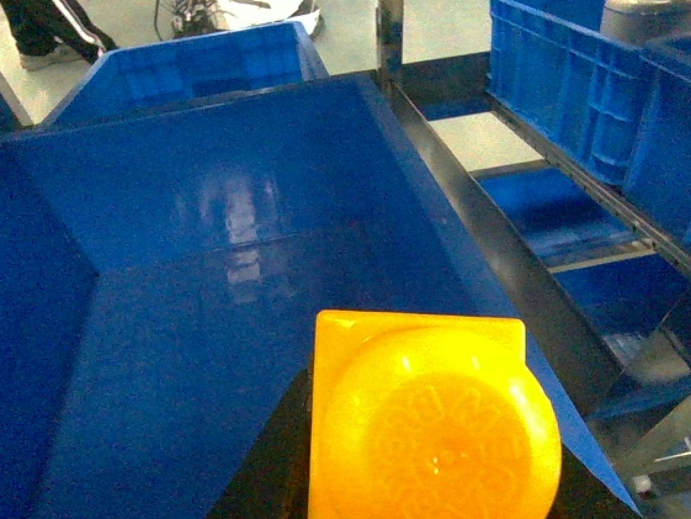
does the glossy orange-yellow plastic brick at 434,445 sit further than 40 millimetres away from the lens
yes
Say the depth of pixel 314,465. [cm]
Its depth is about 7.1 centimetres.
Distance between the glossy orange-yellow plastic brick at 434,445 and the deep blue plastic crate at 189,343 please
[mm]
I'd say 441 millimetres.
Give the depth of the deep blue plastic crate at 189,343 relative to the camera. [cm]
Around 46.8 centimetres.
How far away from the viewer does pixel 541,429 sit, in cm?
It's roughly 6.1 centimetres from the lens.
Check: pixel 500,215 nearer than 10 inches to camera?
no
